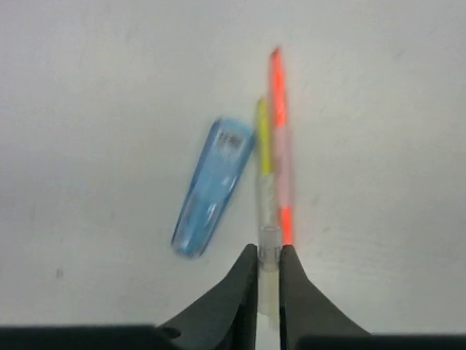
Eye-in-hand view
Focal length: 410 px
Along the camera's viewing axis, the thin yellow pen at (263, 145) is 25.1 centimetres out.
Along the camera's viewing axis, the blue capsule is 24.0 centimetres out.
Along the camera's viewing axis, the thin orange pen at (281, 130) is 25.0 centimetres out.
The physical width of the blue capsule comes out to 2.4 centimetres.
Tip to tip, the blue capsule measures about 8.7 centimetres.
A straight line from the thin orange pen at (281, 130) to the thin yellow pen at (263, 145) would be 1.4 centimetres long.
